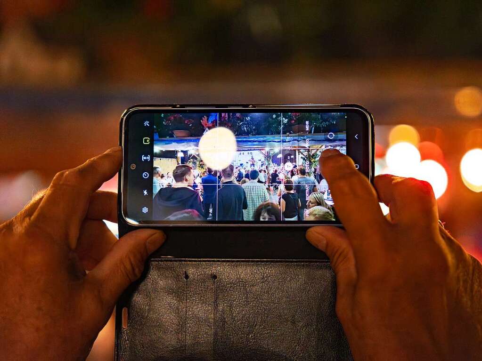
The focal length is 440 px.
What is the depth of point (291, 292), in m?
0.268
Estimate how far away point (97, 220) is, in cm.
29.1
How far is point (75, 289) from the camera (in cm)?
23.5
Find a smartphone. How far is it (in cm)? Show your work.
Pixel: (236, 164)
Edges: (121, 173), (373, 152)
Span in pixels = √((373 - 121)² + (173 - 152)²) = 253 px
Real span ≈ 16.2 cm
Distance = focal length × real span / span in pixels = 440 × 16.2 / 253 = 28.2 cm
